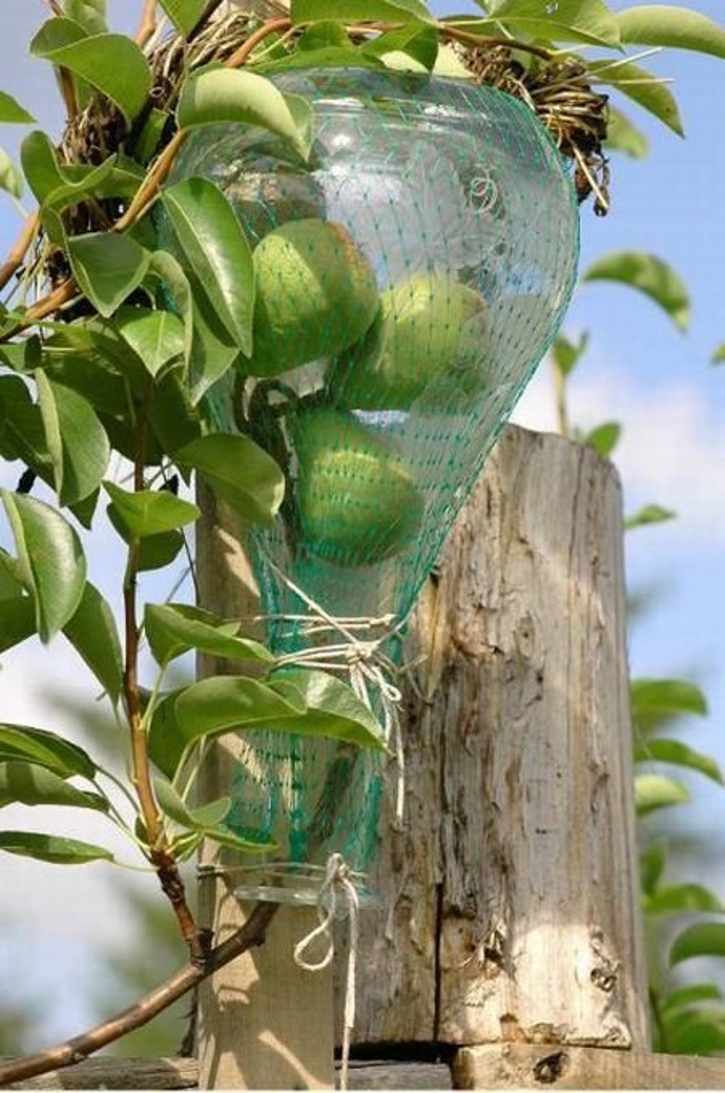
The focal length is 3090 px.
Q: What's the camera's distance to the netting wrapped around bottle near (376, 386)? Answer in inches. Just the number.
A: 41.8
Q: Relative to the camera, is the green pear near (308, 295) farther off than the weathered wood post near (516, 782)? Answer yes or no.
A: No.
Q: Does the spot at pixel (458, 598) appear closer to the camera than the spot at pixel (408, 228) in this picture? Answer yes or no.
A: No.
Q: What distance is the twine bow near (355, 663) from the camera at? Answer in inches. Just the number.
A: 41.9
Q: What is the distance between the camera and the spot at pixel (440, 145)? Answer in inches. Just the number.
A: 42.4
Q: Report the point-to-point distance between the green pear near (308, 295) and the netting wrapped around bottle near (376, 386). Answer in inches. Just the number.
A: 1.6
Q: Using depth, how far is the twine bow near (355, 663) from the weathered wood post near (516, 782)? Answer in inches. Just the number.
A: 9.2
